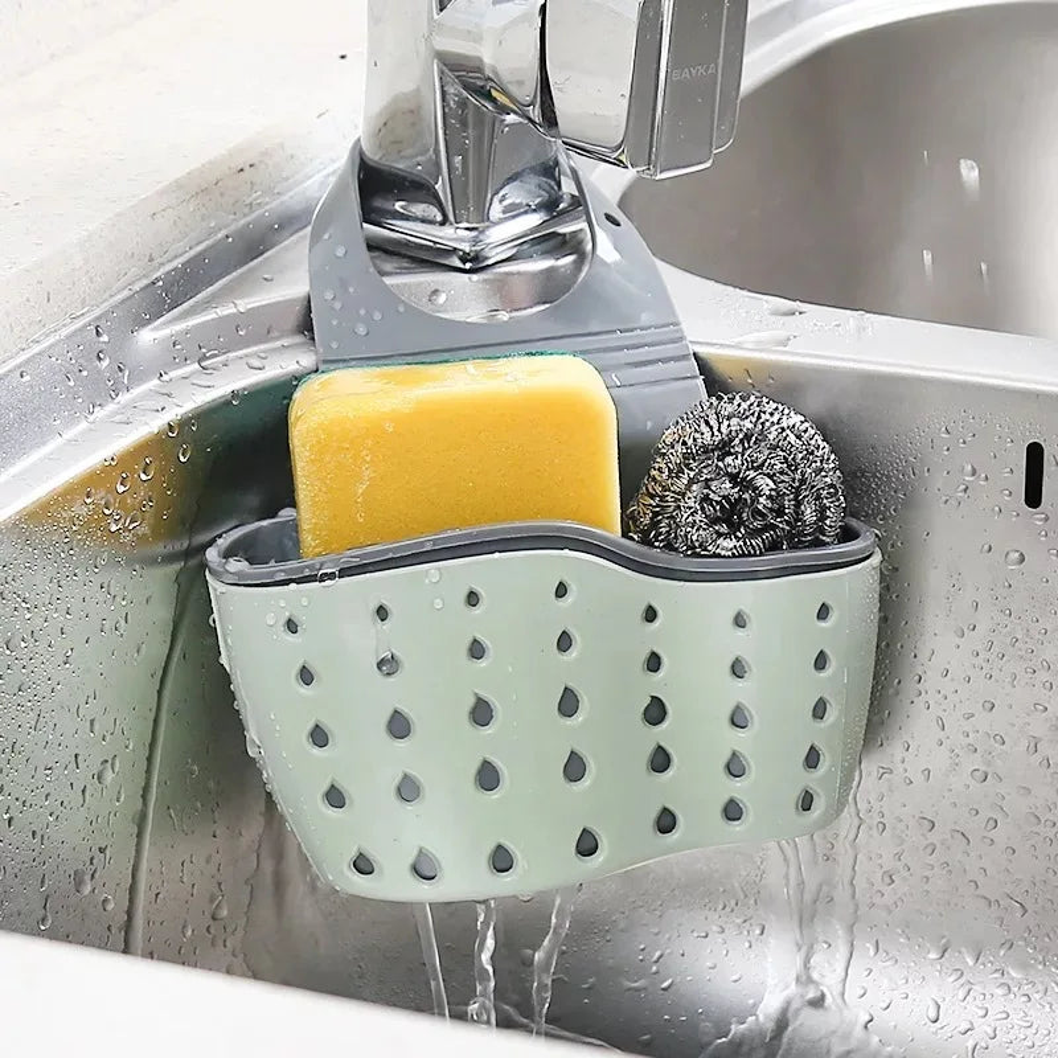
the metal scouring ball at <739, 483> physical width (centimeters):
5.8
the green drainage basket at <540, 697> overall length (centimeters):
17.6
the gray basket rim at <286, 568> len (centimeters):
18.3
